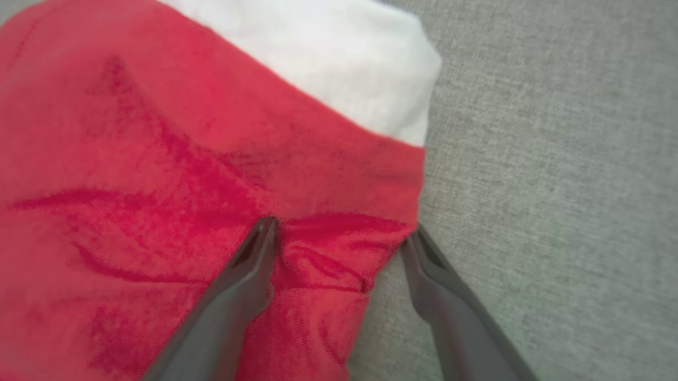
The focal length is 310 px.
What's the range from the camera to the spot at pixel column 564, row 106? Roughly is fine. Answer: ~0.10 metres
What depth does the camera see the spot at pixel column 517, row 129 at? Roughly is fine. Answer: ~0.10 metres
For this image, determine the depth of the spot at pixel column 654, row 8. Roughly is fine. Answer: ~0.11 metres
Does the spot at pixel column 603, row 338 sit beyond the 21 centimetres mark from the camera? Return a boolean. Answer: false
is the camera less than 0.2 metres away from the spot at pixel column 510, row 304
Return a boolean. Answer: true
